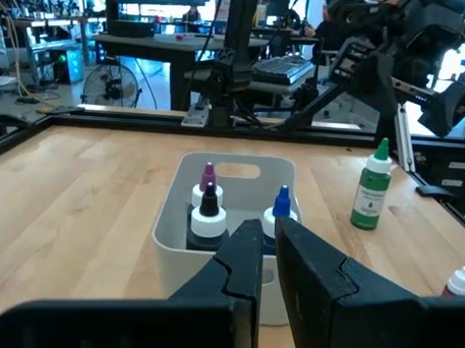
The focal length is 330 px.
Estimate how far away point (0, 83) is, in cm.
362.6
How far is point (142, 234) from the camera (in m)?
0.397
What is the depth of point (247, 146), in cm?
69.0
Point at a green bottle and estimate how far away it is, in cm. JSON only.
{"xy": [376, 176], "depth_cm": 40.6}
